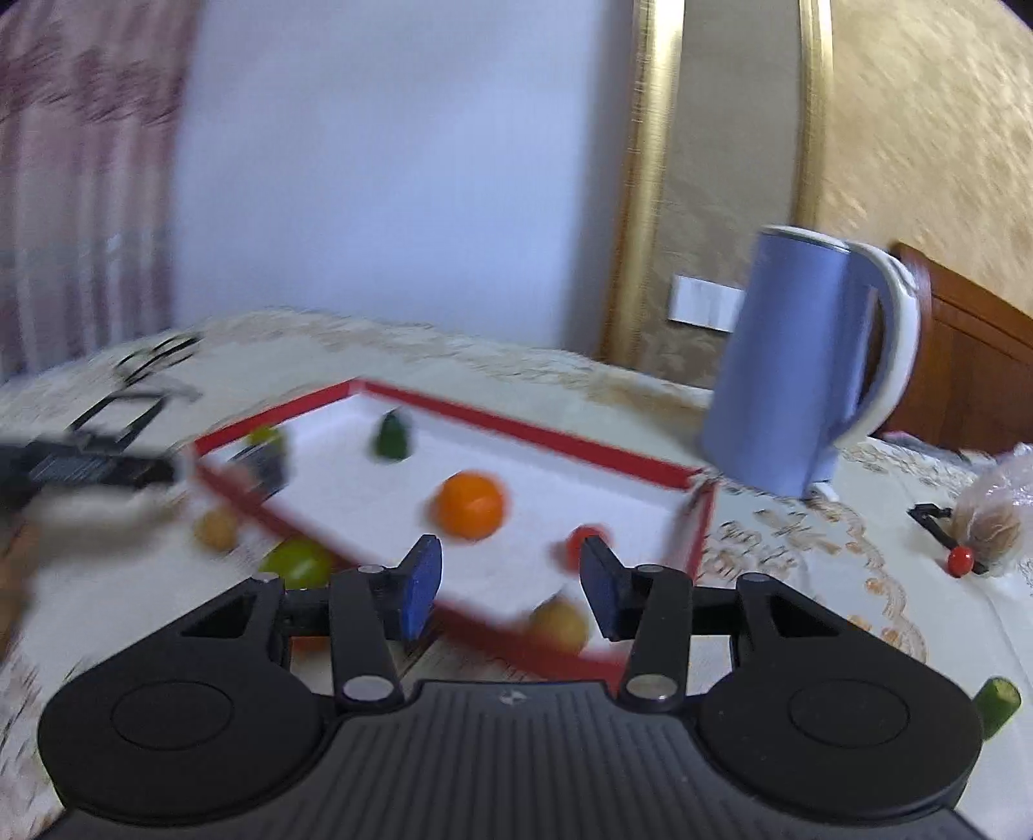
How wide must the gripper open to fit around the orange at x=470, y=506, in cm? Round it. Around 4 cm across.
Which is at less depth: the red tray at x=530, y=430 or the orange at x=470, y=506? It looks like the orange is nearer.
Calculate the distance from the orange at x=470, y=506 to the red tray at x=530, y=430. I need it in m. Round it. approx 0.12 m
